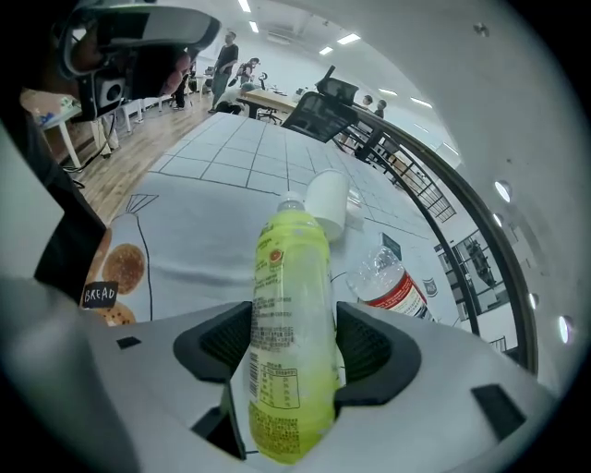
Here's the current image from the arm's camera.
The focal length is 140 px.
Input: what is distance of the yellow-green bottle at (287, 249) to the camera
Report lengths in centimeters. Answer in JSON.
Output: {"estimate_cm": 9.2}
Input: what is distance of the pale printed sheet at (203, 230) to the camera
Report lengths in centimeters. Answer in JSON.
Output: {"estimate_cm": 13.7}
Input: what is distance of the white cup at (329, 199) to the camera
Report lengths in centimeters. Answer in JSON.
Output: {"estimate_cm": 17.5}
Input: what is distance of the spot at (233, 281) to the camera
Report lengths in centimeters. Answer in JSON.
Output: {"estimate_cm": 12.2}
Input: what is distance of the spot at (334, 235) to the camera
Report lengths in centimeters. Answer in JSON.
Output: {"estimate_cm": 18.1}
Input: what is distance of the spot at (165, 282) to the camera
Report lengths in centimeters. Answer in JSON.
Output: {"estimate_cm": 9.6}
